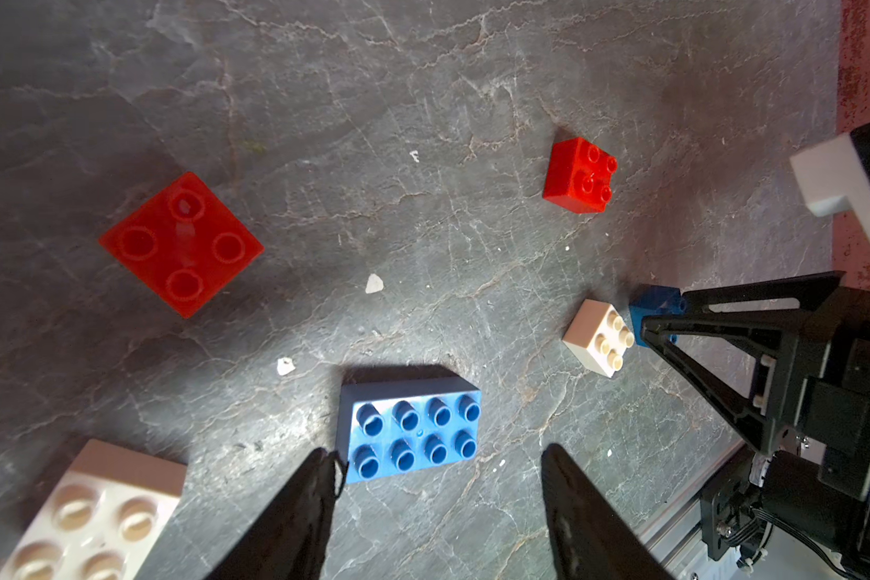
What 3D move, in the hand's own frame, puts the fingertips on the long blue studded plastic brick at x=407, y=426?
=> 1.3 cm to the left; 3.8 cm down; 4.3 cm forward
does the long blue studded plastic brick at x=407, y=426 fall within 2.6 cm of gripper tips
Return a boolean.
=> False
